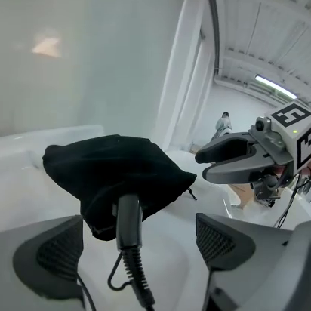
Q1. What is the depth value of point (206, 148)?
A1. around 19.2 centimeters

Q2. Point (239, 160) — depth?
A2. around 14.6 centimeters

Q3. Which of point (205, 135) and point (40, 202) is at the greater distance from the camera?
A3. point (205, 135)

Q4. Distance of point (177, 103) from the lens?
A4. around 111.0 centimeters

Q5. What's the spatial distance between point (217, 87) and point (177, 103)?
A5. around 295.5 centimeters

Q6. For the log: distance between point (206, 148) and point (205, 135)?
A6. around 348.6 centimeters

Q7. Measure how far point (40, 202) and point (239, 160) are from each other.
A7. around 39.3 centimeters

Q8. Is point (220, 93) more than 200 centimeters from where the picture was taken? True or false?
A8. true

